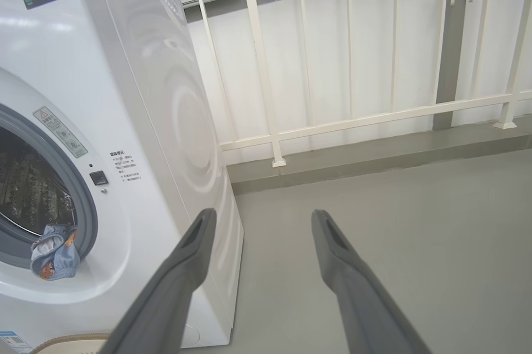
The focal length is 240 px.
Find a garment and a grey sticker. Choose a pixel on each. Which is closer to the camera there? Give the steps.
Garment: pixel (54, 263), depth ~ 43.3 cm
Grey sticker: pixel (43, 113), depth ~ 33.6 cm
Depths: 33.6 < 43.3
Closer: grey sticker
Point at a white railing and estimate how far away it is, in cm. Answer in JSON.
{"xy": [514, 95], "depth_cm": 111.6}
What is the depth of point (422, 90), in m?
1.201
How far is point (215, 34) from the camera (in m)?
1.110
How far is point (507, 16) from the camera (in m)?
1.010
